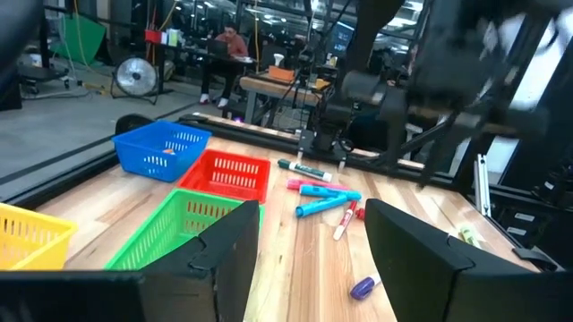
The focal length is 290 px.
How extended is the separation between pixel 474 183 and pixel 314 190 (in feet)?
1.40

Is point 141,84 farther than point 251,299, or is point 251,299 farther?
point 141,84

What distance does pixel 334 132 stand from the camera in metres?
0.71

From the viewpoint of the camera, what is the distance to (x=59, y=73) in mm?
3421

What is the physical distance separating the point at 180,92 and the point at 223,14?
140.1 cm

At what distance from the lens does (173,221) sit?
34.4cm

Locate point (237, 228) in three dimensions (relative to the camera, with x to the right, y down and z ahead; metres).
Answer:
(-0.014, 0.018, 0.079)

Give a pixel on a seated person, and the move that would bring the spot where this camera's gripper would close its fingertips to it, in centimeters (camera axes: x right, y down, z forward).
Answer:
(231, 45), offset (-69.3, -144.5, 336.0)

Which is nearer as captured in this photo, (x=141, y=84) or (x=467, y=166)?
(x=467, y=166)

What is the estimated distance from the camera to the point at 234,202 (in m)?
0.35

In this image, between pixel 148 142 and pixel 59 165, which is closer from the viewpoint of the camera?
pixel 148 142

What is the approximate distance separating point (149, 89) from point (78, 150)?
1.52 m

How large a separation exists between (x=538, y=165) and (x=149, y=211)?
121.59 inches

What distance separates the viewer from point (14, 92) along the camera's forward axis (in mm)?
2870

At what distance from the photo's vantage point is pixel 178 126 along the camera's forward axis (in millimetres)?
586

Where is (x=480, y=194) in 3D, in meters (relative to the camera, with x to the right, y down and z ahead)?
(0.434, 0.069, 0.650)

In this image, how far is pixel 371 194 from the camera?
605mm

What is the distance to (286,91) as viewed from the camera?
1882 millimetres
